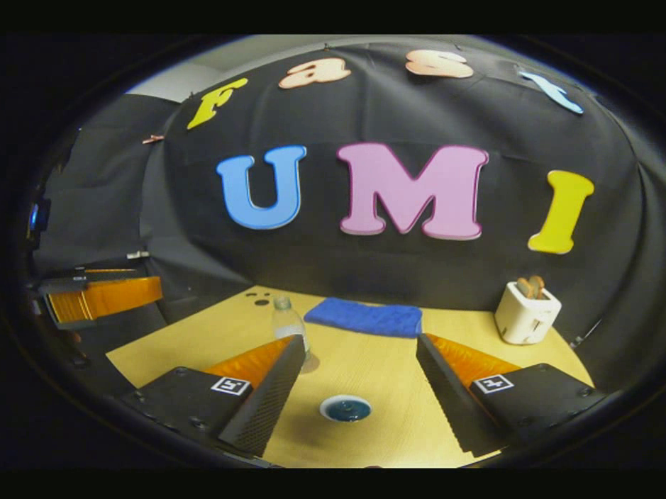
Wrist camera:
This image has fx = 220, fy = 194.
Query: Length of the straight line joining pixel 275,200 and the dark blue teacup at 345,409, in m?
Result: It's about 0.613m.
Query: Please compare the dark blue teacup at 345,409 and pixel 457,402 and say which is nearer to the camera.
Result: Pixel 457,402.
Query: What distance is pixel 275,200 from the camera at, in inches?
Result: Its depth is about 23.4in.
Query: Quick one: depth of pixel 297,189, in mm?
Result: Close to 555mm.
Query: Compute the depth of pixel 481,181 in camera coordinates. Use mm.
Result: Approximately 389mm.
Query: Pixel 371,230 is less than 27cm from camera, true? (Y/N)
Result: N
